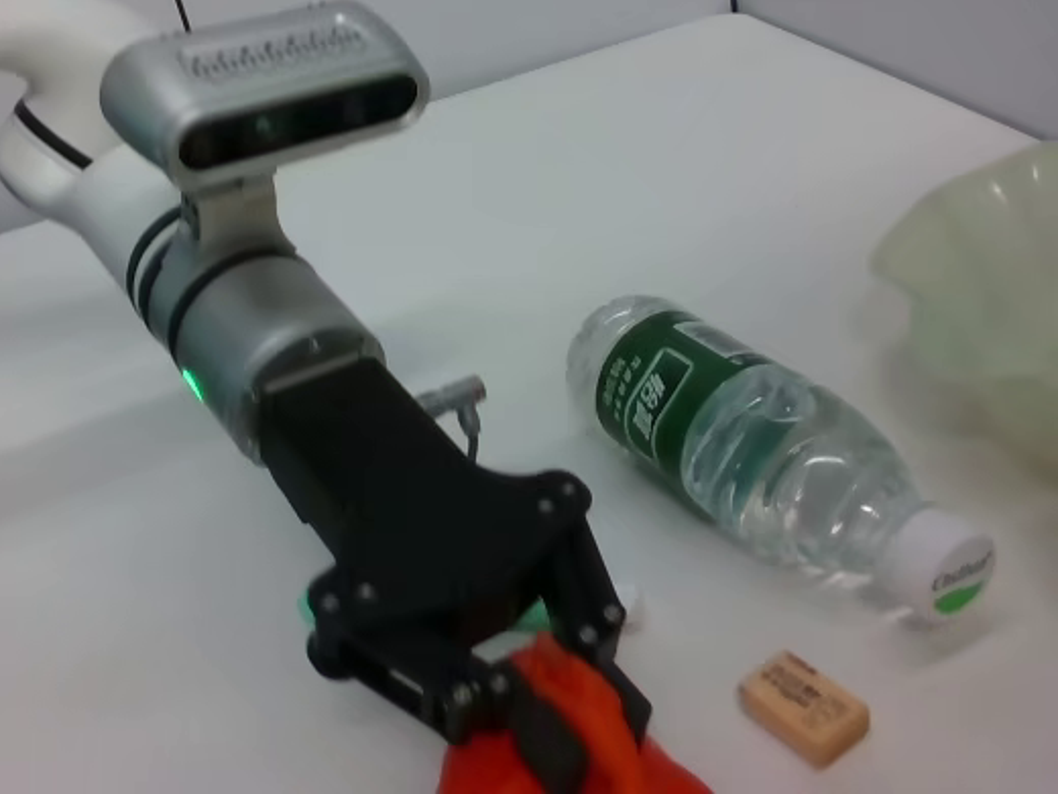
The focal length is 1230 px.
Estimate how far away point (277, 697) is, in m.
0.430
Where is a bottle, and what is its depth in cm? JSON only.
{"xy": [761, 448], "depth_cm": 41.8}
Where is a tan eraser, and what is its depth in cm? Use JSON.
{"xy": [794, 701], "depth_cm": 36.9}
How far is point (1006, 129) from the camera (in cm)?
68.8
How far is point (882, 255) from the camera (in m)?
0.494
